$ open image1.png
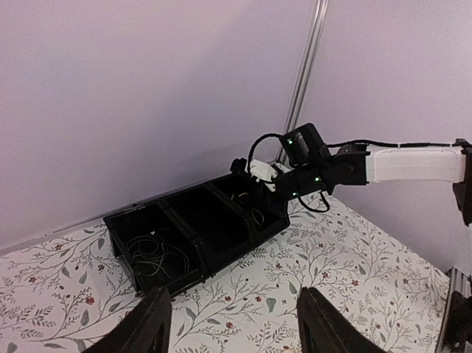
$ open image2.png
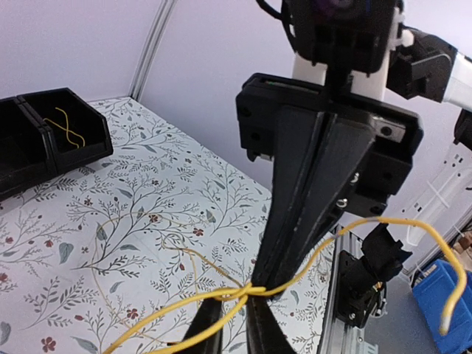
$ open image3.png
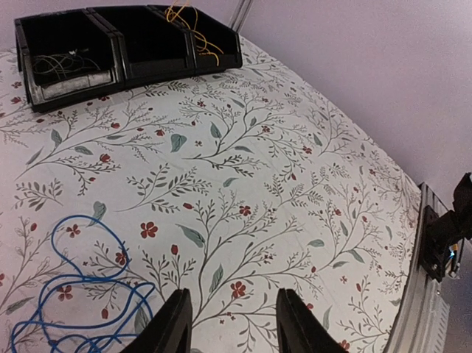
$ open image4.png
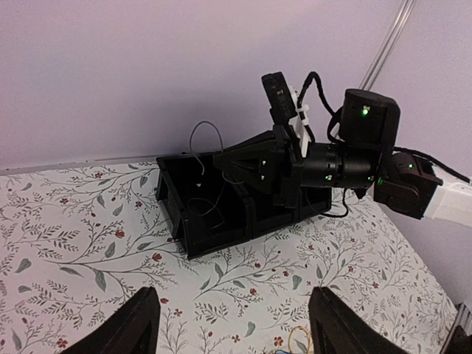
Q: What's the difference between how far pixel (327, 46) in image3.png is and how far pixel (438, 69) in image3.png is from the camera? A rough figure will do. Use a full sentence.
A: Taking pixel (438, 69) in image3.png as the reference, pixel (327, 46) in image3.png is farther away by 6 in.
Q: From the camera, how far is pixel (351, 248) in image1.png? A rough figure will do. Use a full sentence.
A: Looking through the camera, pixel (351, 248) in image1.png is about 22 in away.
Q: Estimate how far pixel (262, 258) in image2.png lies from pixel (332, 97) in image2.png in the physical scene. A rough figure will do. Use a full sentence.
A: The distance from pixel (332, 97) in image2.png to pixel (262, 258) in image2.png is 3 in.
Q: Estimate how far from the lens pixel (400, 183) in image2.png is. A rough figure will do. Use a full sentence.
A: Measured from the camera, pixel (400, 183) in image2.png is 5 in away.
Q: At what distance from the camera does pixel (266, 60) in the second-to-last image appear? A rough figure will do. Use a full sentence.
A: From where the picture was taken, pixel (266, 60) in the second-to-last image is about 24 in away.
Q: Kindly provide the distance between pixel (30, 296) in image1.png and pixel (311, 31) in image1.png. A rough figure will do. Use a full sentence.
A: Going straight from pixel (30, 296) in image1.png to pixel (311, 31) in image1.png covers 39 in.
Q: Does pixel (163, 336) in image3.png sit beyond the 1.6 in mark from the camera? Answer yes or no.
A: yes
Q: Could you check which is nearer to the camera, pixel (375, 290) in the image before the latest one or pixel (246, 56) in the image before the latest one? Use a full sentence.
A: Between pixel (375, 290) in the image before the latest one and pixel (246, 56) in the image before the latest one, the one closer to the camera is pixel (375, 290) in the image before the latest one.
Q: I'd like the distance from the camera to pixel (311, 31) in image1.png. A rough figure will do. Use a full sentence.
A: The camera sees pixel (311, 31) in image1.png at a depth of 27 in.
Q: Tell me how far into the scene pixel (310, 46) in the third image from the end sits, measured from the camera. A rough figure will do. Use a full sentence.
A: From the lens, pixel (310, 46) in the third image from the end is about 3 in away.
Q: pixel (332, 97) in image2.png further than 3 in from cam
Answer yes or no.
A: yes
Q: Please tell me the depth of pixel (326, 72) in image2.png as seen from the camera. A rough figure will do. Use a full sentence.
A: In camera coordinates, pixel (326, 72) in image2.png has a depth of 5 in.
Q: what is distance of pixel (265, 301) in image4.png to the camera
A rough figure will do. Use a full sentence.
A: The estimated depth of pixel (265, 301) in image4.png from the camera is 15 in.
